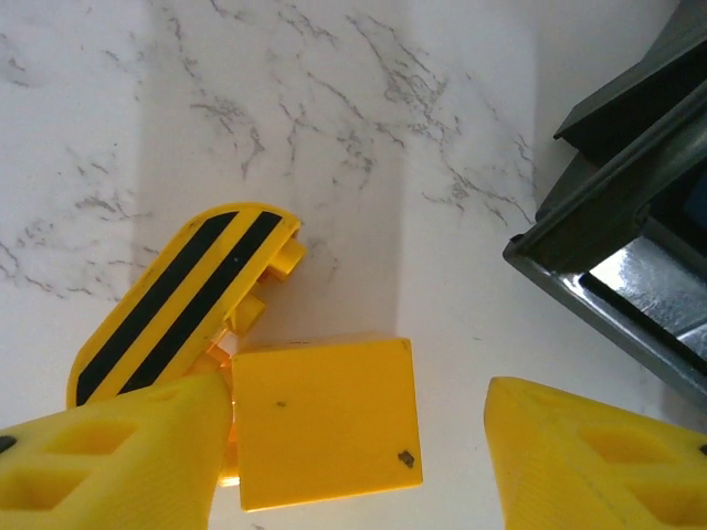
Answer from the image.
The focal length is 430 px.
Tell me how far into the scene the yellow brick at pixel <322, 420> sits, measured from the camera. -> approx. 9.0 cm
What distance is the surface at <336, 248> from the camera at? -> approx. 12.6 cm
The surface at <443, 214> — depth? -> approx. 13.2 cm
Calculate the distance from the yellow brick at pixel <322, 420> to the surface at <421, 414>. -> approx. 4.5 cm
How distant is the surface at <647, 163> from the surface at <443, 214>? -> approx. 5.8 cm
What depth does the camera see the surface at <647, 163> at? -> approx. 8.3 cm
